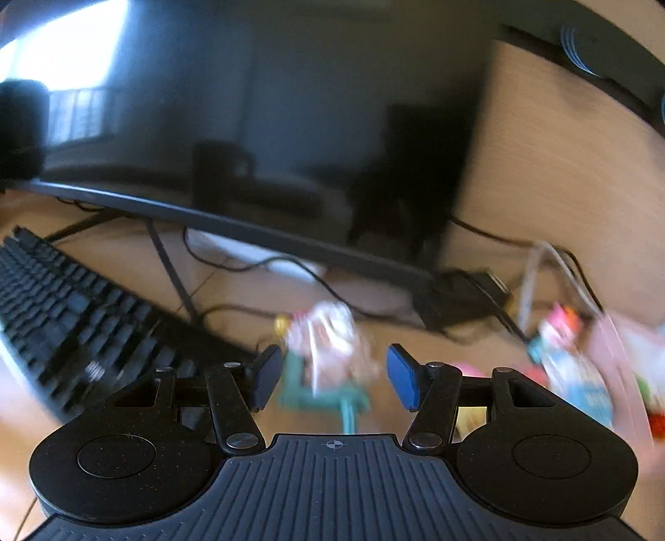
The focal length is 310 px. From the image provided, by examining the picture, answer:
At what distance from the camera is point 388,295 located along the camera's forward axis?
0.36 m

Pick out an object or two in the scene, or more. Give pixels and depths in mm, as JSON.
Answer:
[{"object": "adapter", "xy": [461, 300], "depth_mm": 322}, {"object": "black keyboard", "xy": [71, 316], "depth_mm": 210}, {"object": "monitor", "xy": [233, 117], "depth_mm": 208}]

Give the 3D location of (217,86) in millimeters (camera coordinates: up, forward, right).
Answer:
(147, 198, -92)

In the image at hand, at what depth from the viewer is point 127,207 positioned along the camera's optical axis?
27.2 centimetres

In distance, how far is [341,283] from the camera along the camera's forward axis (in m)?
0.37

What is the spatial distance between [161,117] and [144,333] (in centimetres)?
18.5

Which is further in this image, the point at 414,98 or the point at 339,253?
the point at 339,253

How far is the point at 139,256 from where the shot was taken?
0.35 m

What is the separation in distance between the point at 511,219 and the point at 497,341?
0.14m

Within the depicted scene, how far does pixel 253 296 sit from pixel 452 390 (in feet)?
0.92

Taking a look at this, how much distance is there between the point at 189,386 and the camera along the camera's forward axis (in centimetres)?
8.5

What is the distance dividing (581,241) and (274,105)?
1.263 feet

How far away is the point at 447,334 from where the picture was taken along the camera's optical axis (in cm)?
32.4

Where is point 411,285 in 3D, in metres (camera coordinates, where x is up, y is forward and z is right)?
(-0.008, 0.233, 0.059)

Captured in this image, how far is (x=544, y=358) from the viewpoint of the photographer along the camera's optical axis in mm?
275

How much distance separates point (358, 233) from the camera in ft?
0.75

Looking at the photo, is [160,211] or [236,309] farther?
[236,309]
